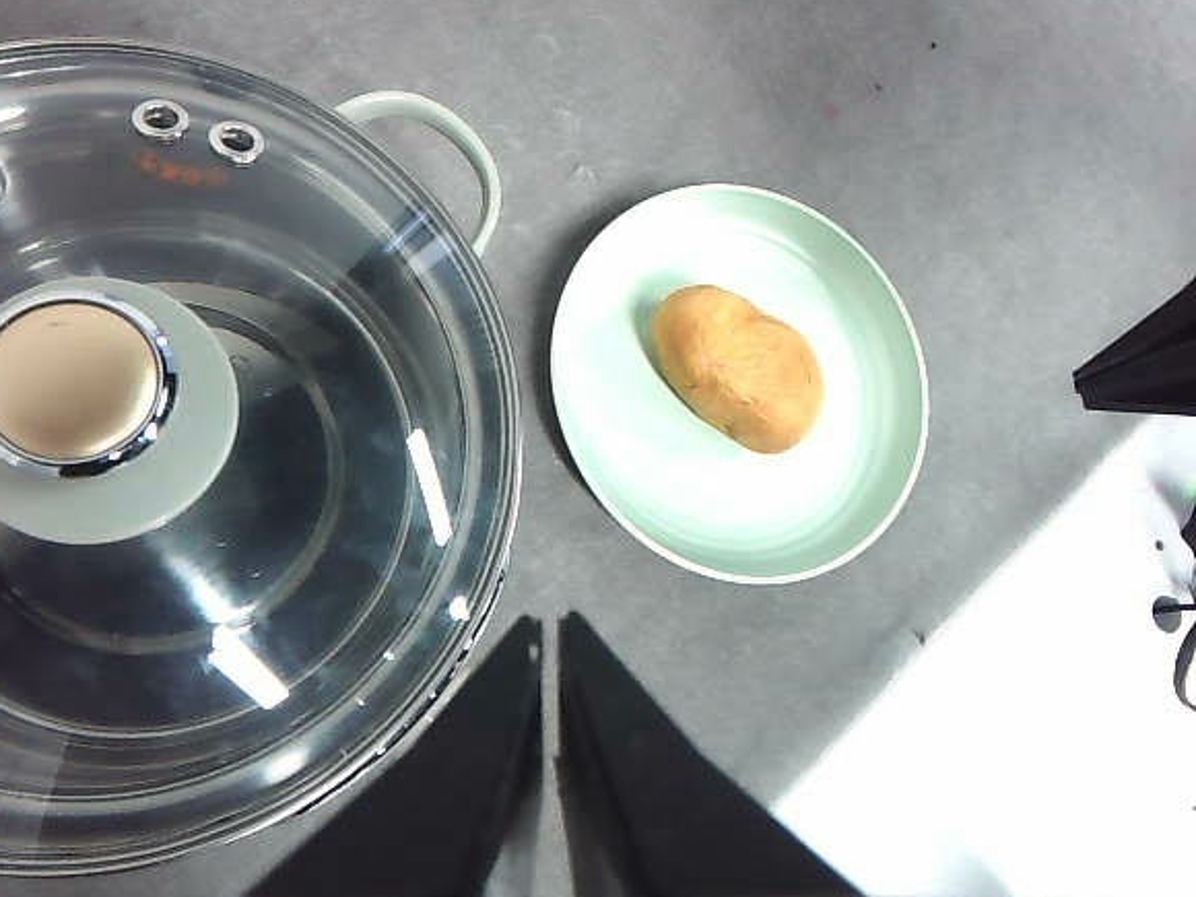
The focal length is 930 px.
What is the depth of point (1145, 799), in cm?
49.9
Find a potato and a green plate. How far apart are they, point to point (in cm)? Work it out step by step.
Potato: pixel (739, 366), depth ≈ 44.5 cm
Green plate: pixel (735, 514), depth ≈ 47.3 cm
Difference in the image plane ≈ 7.4 cm
Depth difference = 47.3 - 44.5 = 2.8 cm
Total distance = √(difference in the image plane² + depth difference²) = √(7.4² + 2.8²) = 7.9 cm
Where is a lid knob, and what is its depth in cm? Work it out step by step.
Pixel: (71, 374)
Opposite edges: (70, 302), (70, 460)
Size in pixels = 460 - 302 = 158 px
Actual size ≈ 3.9 cm
Distance from the camera = focal length · actual size / size in pixels = 930 · 3.9 / 158 = 23.0 cm
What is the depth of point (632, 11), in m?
0.53
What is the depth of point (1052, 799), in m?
0.48
